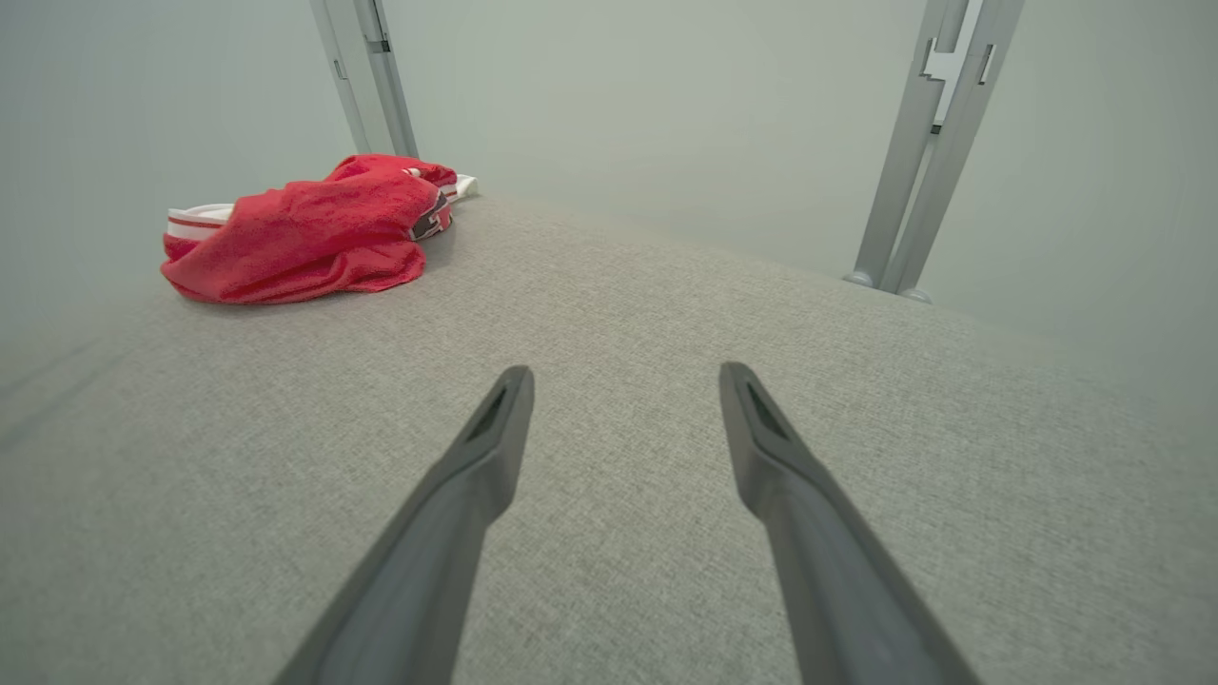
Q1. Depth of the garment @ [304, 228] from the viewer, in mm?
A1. 305

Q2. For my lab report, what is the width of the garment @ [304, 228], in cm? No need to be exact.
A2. 8

